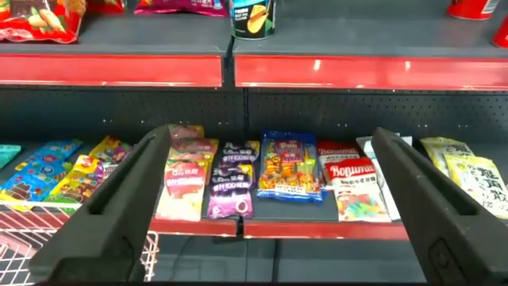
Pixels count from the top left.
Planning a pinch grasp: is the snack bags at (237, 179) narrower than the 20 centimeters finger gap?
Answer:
yep
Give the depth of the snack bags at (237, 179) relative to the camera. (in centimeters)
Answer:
The snack bags at (237, 179) sits about 67.9 centimeters away.
